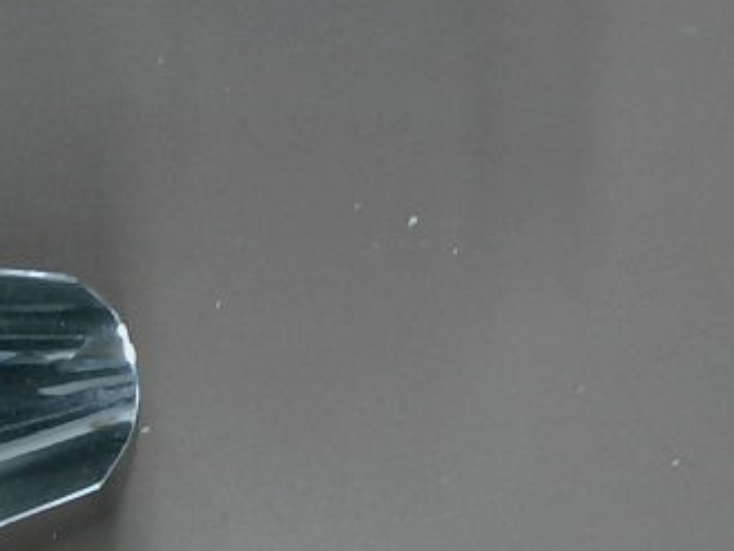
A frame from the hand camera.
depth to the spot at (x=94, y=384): 34.5 centimeters
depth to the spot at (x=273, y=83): 36.0 centimeters
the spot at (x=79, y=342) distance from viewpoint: 34.4 centimeters
